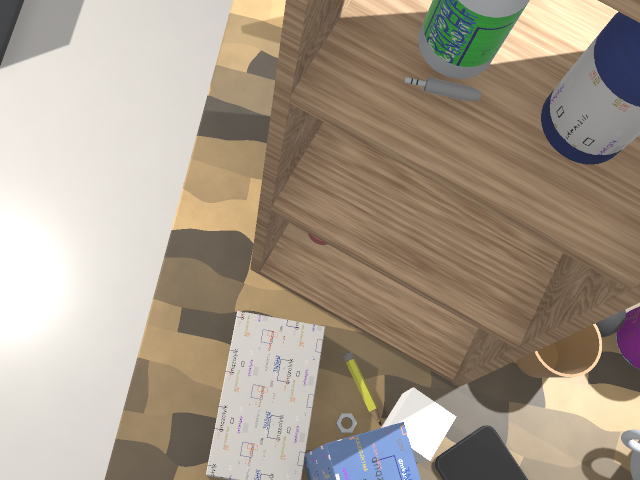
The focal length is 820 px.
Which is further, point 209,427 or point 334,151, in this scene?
point 209,427

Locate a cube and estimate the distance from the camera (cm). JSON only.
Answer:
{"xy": [421, 422], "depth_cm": 82.6}

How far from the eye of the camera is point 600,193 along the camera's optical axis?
1.669 ft

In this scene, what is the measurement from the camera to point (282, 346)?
84.8 centimetres

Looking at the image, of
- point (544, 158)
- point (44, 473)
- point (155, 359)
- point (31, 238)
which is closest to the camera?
point (544, 158)

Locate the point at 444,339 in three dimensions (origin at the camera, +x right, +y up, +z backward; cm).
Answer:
(13.7, -11.0, -89.8)

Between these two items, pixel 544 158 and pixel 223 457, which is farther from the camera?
pixel 223 457

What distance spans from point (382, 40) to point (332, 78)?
0.044 meters

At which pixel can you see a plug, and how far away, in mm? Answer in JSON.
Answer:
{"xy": [446, 88], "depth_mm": 508}

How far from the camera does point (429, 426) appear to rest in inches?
32.52

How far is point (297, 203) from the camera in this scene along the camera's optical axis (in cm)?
70.5

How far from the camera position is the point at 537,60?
1.748 ft

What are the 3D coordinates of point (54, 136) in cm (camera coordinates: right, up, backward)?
(-51.0, 19.9, -156.6)

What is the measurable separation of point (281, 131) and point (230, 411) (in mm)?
368

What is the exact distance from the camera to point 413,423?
825 mm

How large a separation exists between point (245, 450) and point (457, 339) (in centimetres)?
26.2

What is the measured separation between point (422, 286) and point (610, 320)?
299 mm

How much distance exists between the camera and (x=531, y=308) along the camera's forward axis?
70.1 centimetres

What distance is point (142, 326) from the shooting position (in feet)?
4.844
